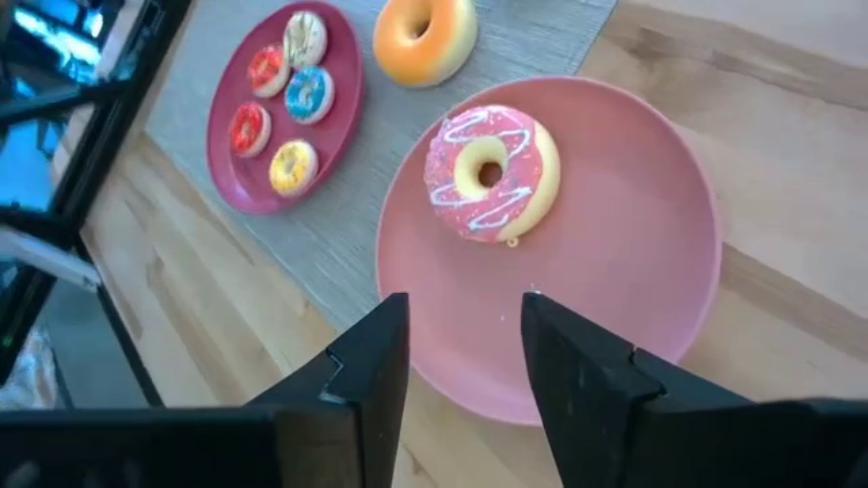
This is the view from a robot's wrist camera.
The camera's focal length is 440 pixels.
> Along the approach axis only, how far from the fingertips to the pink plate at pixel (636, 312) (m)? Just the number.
0.100
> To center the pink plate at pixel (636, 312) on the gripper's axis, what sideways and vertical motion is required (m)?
0.093 right and 0.056 down
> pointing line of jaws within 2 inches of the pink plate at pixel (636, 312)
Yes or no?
No
